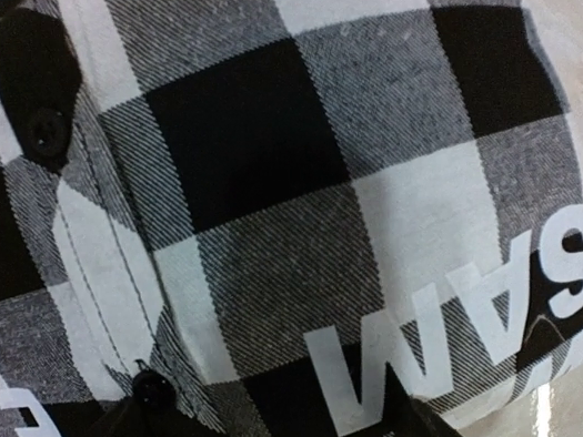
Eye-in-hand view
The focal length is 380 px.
**Camera-to-point (215, 171) range?**
8.5 centimetres

**camera to point (72, 223) distance pls**
8.2 centimetres

**How far does the camera sit from point (486, 168)?**
9.1 centimetres

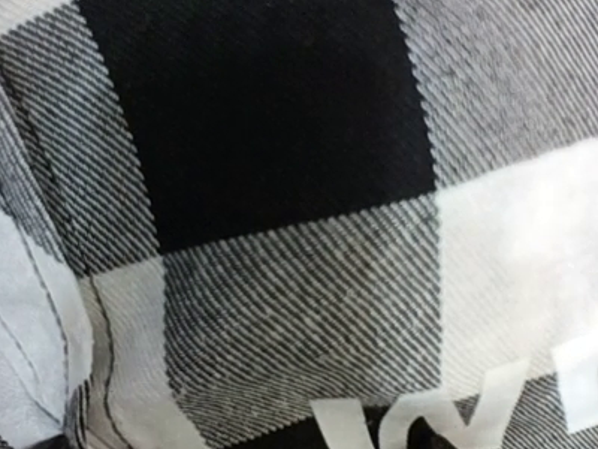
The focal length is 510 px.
**Camera-to-point (340, 198) range?**
7.3 centimetres

**camera to point (491, 62) distance pls**
7.1 centimetres

**How far does the camera sit from point (62, 178)?**
6.9 centimetres

